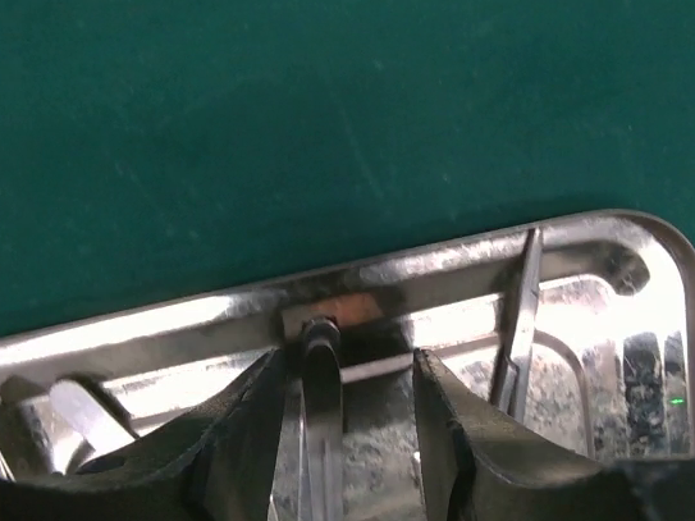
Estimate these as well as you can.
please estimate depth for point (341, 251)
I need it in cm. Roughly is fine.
15cm

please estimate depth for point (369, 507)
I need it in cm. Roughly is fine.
17cm

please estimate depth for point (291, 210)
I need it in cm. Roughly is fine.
15cm

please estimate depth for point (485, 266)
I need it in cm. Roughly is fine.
15cm

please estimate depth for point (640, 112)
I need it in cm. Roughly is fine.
15cm

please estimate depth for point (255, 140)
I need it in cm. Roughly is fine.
14cm

